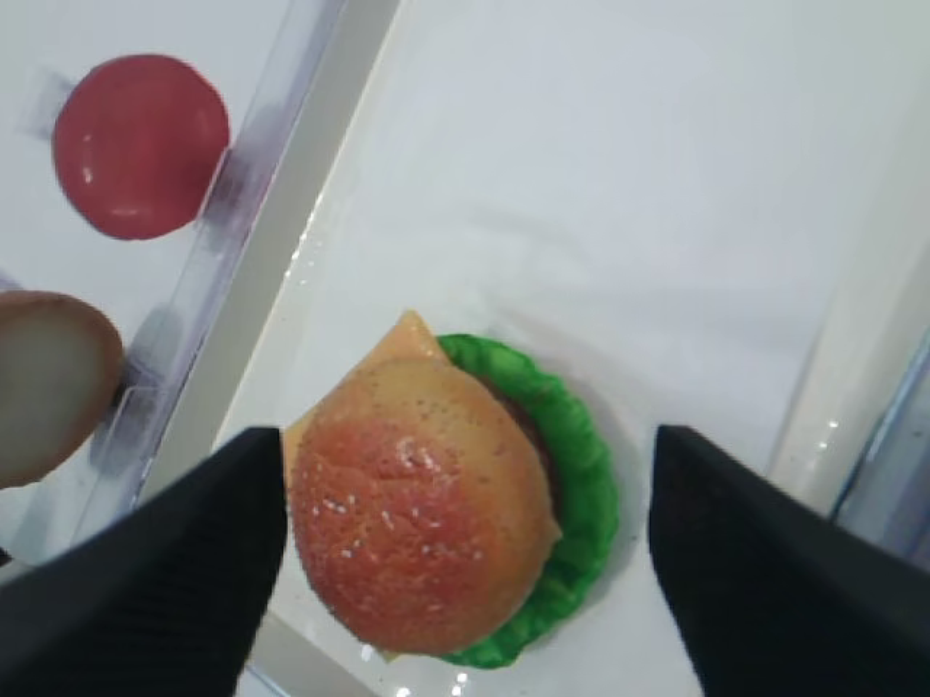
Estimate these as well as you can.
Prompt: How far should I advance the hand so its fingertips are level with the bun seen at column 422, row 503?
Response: 5.8 cm

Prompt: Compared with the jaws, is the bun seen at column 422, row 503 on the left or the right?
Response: Left

